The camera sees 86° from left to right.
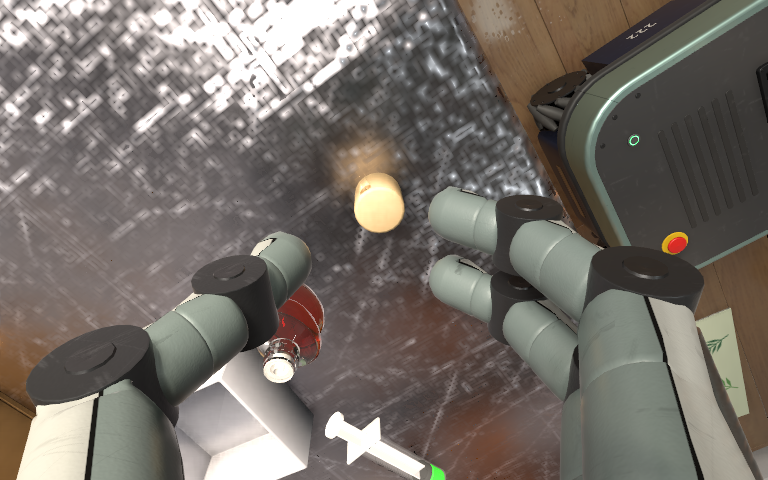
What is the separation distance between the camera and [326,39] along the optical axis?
5.62 inches

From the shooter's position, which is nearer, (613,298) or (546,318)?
(613,298)

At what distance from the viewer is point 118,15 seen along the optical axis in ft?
0.45

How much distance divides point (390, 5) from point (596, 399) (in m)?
0.13

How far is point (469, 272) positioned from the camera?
0.12 m

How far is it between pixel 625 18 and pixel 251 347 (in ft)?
3.28

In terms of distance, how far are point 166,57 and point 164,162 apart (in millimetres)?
38

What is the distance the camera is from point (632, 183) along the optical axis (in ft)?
2.34

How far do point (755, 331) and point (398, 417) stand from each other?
148.2 centimetres

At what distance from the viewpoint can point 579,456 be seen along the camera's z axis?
0.230 feet

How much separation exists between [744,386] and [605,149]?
1.18 metres

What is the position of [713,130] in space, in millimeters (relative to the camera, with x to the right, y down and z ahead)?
(542, -180, 678)

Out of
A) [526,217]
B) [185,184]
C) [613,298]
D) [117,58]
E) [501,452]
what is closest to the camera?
[613,298]

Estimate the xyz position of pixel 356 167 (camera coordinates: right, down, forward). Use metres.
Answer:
(-0.011, -0.029, 0.164)

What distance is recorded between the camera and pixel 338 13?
0.14 metres

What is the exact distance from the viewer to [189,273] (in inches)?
7.17

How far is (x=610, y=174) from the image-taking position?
70.5cm

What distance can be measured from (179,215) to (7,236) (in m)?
0.07

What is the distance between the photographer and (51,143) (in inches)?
6.06

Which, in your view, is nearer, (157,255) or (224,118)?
(224,118)

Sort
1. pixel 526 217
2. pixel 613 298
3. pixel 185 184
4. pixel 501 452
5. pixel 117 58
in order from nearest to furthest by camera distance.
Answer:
pixel 613 298 → pixel 526 217 → pixel 117 58 → pixel 185 184 → pixel 501 452

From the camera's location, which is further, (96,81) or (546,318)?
(96,81)

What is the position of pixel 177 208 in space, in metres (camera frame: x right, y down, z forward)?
(-0.084, -0.013, 0.168)
